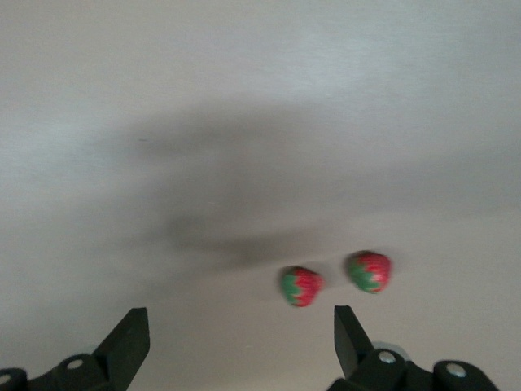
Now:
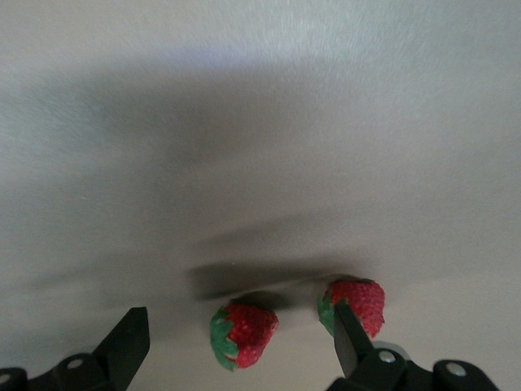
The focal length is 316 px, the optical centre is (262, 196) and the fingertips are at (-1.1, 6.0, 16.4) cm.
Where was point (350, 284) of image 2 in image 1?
[359, 257]
